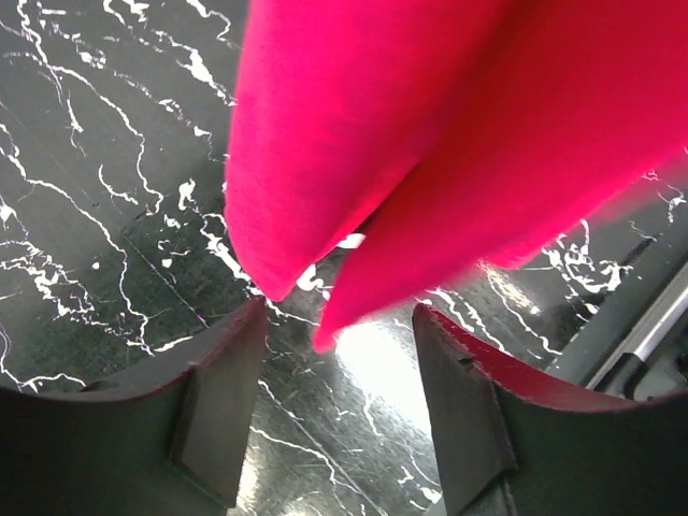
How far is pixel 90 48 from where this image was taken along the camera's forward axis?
0.32 meters

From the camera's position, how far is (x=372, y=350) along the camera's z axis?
30.7 centimetres

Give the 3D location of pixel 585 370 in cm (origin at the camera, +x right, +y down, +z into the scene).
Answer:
(18.9, 8.6, 32.8)

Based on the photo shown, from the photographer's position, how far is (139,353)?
0.29 metres

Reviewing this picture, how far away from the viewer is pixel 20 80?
0.31m

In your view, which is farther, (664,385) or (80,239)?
(664,385)

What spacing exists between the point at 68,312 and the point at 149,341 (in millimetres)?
60

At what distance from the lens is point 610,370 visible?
1.081ft

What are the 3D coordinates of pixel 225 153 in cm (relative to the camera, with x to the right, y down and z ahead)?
(-9.2, -8.3, 31.8)

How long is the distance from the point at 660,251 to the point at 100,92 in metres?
0.47

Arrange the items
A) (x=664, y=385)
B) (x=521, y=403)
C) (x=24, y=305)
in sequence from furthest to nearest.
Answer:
(x=664, y=385) > (x=24, y=305) > (x=521, y=403)

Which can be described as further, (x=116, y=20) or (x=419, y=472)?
(x=116, y=20)

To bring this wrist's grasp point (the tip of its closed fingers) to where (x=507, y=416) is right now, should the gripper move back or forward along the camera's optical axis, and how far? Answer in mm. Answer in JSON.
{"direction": "back", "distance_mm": 82}

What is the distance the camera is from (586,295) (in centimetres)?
33.2

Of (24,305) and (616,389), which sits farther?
(616,389)

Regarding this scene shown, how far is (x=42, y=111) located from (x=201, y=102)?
0.379ft

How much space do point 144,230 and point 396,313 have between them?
0.19 metres

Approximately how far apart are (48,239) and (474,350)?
0.31 meters

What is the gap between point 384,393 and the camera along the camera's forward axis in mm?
303

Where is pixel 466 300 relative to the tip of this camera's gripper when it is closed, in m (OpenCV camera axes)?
(0.094, 0.010, 0.171)

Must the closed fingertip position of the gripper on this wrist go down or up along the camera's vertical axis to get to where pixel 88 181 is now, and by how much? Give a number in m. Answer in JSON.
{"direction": "up", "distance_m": 0.078}

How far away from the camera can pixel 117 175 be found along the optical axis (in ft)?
1.01

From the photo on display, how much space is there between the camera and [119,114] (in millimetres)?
314

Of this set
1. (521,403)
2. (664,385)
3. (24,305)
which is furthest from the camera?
(664,385)

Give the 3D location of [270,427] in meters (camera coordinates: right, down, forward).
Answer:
(-0.052, 0.115, 0.291)

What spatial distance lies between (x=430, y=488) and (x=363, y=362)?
0.10m

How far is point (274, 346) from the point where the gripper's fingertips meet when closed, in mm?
164
